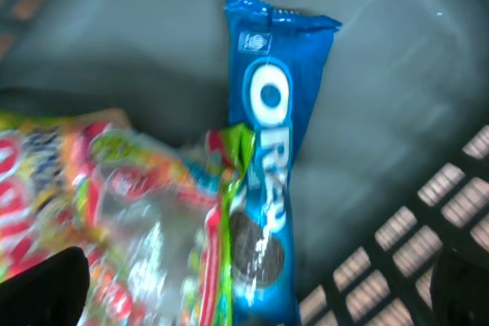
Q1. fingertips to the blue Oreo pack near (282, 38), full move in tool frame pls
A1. Right 1.6 cm, up 4.3 cm, forward 13.3 cm.

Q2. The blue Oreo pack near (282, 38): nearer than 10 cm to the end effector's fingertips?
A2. No.

